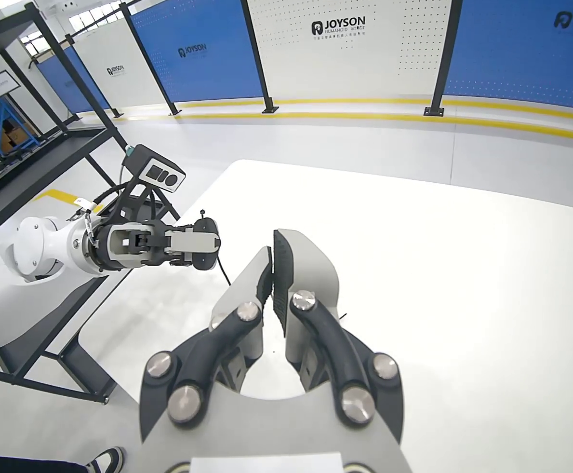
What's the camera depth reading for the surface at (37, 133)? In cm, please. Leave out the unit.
201
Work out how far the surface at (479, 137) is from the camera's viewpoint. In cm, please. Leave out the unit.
147
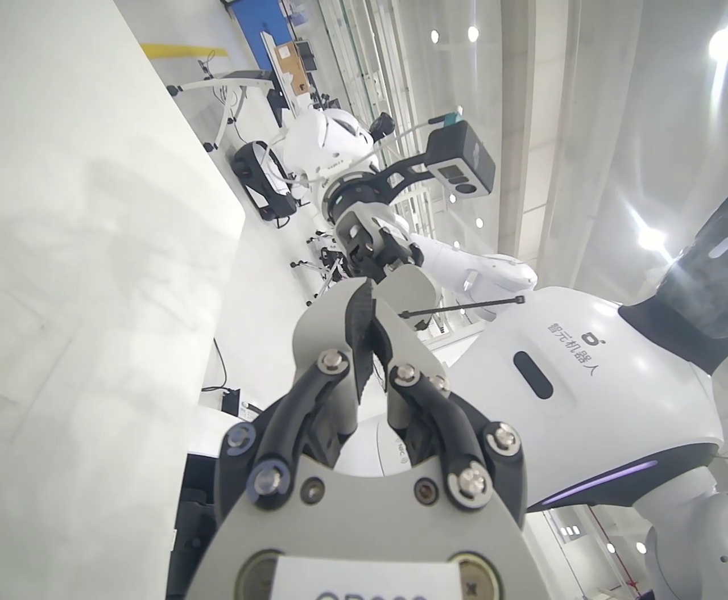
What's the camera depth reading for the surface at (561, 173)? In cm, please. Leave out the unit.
382
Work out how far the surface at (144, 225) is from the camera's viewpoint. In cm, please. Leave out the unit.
33
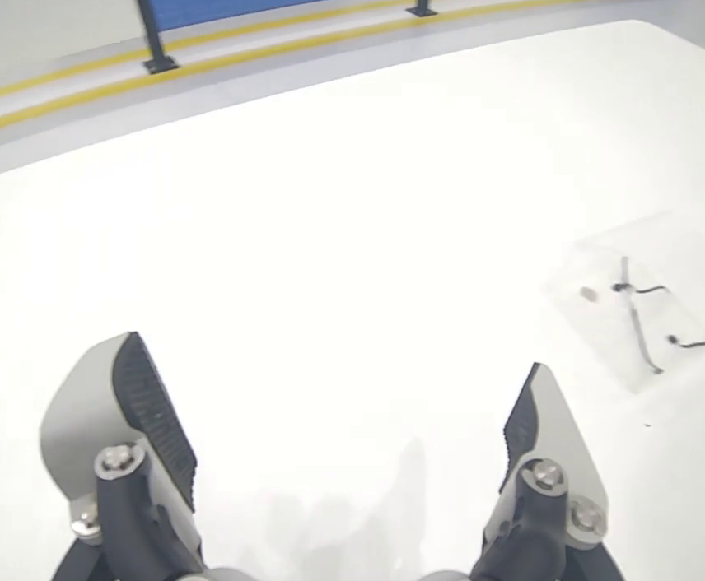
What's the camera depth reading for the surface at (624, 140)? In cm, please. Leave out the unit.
42
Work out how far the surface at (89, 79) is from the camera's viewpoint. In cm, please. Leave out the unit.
145
